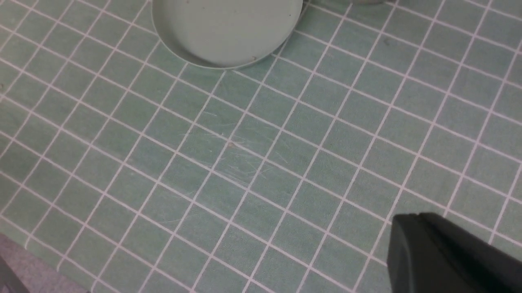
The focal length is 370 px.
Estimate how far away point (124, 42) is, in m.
0.487
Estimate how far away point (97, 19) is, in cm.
50.2
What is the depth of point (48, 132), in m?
0.463
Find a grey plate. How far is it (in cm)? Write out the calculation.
Pixel: (222, 33)
Endpoints: (158, 34), (289, 34)
Span in pixels = 289 - 158 = 131 px
Physical span ≈ 16.3 cm
Distance = focal length * physical span / span in pixels = 370 * 16.3 / 131 = 46.0 cm
